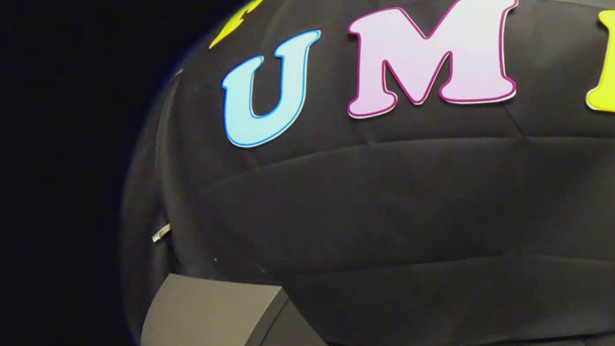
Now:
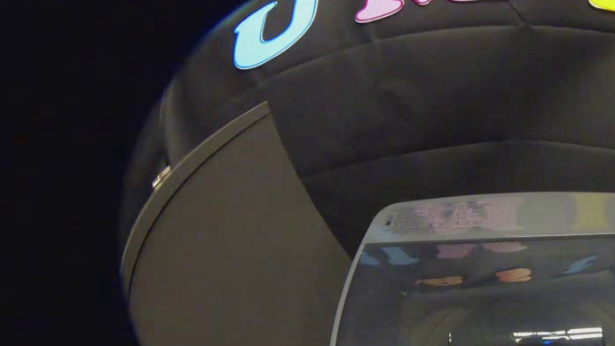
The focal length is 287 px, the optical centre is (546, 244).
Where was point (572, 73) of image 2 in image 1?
[567, 188]
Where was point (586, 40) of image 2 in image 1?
[582, 149]
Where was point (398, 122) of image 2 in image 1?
[397, 235]
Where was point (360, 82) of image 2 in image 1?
[356, 188]
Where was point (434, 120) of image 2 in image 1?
[432, 235]
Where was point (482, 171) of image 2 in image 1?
[480, 283]
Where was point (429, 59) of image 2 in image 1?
[424, 173]
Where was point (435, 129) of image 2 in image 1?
[433, 244]
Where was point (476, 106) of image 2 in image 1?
[473, 224]
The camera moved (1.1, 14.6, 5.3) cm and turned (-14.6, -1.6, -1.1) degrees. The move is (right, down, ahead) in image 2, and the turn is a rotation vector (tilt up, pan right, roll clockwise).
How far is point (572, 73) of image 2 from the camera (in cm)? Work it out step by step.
Match in image 1: (567, 188)
Lens distortion: too large to triangulate
Depth ≈ 55.0 cm
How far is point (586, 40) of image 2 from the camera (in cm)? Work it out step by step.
Match in image 1: (582, 149)
Lens distortion: too large to triangulate
Depth ≈ 47.9 cm
